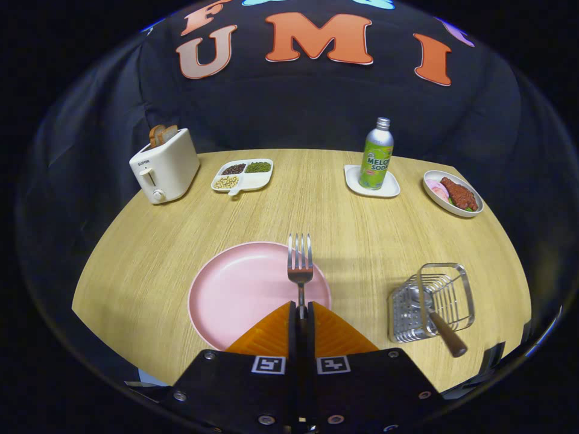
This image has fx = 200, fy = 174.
What's the distance to the spot at pixel (x=306, y=275) from the camera position in metres?
approximately 0.156 metres

What's the distance to the spot at pixel (x=362, y=225) from the camera position in metres?
approximately 0.359 metres

What's the distance to the pink plate seen at (x=240, y=289) from the camera position in metres?
approximately 0.266 metres

What's the distance to the spot at pixel (x=139, y=208) from the camera position in metres?
approximately 0.440 metres

What's the distance to the spot at pixel (x=153, y=199) from the camera position in metres?
approximately 0.419 metres

What's the distance to the spot at pixel (x=324, y=314) from the camera position in metres?
approximately 0.115 metres

distance from the pink plate seen at (x=240, y=289) to the spot at pixel (x=306, y=275) in metres?
approximately 0.155 metres

